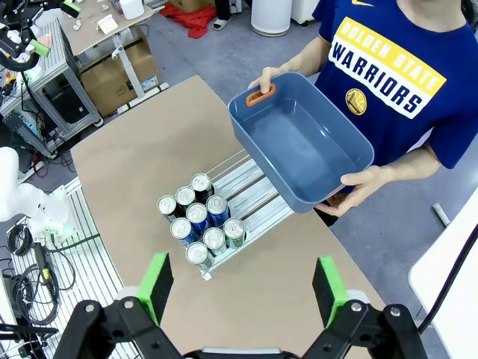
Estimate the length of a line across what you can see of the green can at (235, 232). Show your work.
Actual size ~ 4.7 cm
Opposite edges: (226, 235), (245, 229)
Size in the image = sqrt((245 - 226)**2 + (235 - 229)**2) = 20 px
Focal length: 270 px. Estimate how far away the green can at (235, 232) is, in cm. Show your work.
Distance from the camera = focal length * actual size / size in the image = 270 * 4.7 / 20 = 63.5 cm
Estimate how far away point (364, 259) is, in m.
1.56
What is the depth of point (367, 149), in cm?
49.8
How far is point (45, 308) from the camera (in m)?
0.78
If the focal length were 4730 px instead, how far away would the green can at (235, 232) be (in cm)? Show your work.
Distance from the camera = focal length * actual size / size in the image = 4730 * 4.7 / 20 = 1111.5 cm
